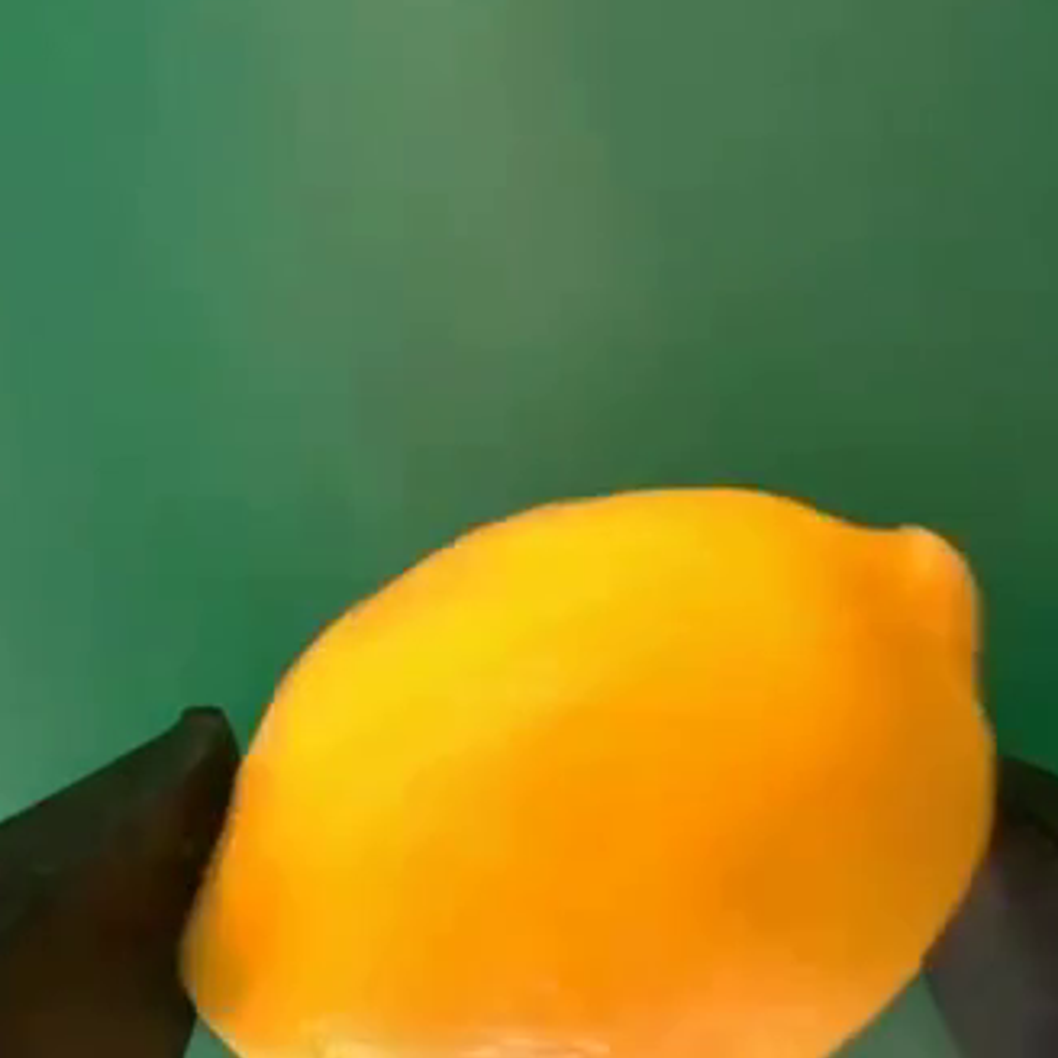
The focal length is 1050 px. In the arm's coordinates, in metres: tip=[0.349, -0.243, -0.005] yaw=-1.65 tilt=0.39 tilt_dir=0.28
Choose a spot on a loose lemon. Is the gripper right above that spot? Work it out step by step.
Loose lemon: pixel (604, 801)
Where the gripper would land: (560, 754)
Gap right in the picture ≈ 0.005 m
Gap up in the picture ≈ 0.002 m
Picture right, in the arm's axes = (cos(yaw), sin(yaw)) = (cos(-1.65), sin(-1.65)) = (-0.079, -0.997)
Picture up, in the arm's axes = (-sin(yaw), cos(yaw)) = (0.997, -0.079)
Move = gap right × picture right + gap up × picture up = 0.005 × (-0.079, -0.997) + 0.002 × (0.997, -0.079) = (0.002, -0.005) m
New position = tip + move = (0.349, -0.243) + (0.002, -0.005) = (0.351, -0.248) m
Distance to move = √(0.002² + (-0.005)²) = 0.005 m
Lined up (within 0.02 m)? 0.005 < 0.02, so yes
